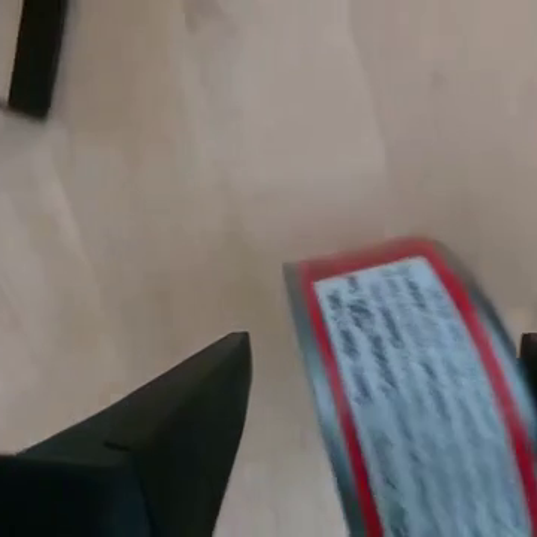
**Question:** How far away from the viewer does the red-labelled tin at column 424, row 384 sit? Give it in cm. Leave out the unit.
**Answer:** 7.7

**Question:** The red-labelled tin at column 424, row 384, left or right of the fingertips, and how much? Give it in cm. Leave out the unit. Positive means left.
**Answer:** -0.3

